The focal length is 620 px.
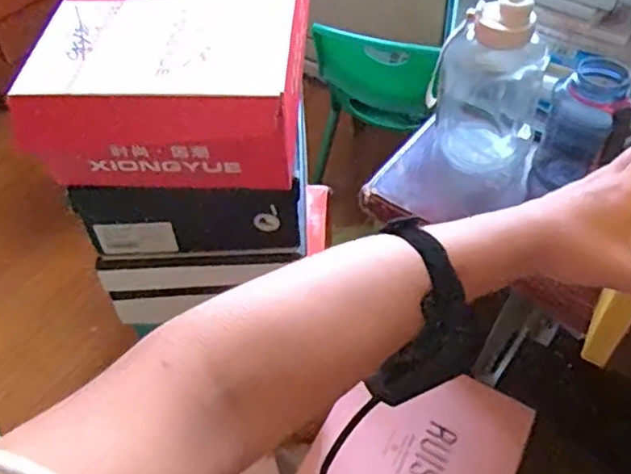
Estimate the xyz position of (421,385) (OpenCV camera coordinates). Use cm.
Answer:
(6.7, 9.2, 42.3)

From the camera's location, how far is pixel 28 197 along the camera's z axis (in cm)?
145.1

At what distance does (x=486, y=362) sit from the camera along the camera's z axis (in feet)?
3.580

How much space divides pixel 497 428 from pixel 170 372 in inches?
28.86

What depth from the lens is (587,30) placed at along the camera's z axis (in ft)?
3.090

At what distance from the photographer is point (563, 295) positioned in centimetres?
108.6

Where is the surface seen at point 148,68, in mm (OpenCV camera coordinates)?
(-141, -143, 499)

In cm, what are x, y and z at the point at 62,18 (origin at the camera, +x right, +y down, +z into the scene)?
(-23.8, -20.5, 54.2)

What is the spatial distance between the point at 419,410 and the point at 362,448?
0.099m

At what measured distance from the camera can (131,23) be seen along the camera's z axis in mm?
538

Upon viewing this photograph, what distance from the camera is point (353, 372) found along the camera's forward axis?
1.163ft

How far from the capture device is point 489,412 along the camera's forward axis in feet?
3.053

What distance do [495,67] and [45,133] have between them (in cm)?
51.8

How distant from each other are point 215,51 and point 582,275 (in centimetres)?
34.1

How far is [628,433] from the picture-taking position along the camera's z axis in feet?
3.508

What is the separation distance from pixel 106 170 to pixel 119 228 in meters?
0.079

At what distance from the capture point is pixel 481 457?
90.0 cm

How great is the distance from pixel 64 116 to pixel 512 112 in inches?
21.68
